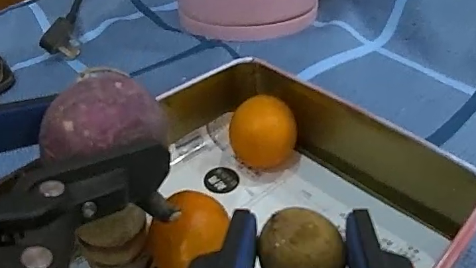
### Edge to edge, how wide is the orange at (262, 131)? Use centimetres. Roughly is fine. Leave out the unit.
3

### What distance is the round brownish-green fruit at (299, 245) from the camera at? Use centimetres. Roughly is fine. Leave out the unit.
11

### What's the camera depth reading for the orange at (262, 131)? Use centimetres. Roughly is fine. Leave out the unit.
20

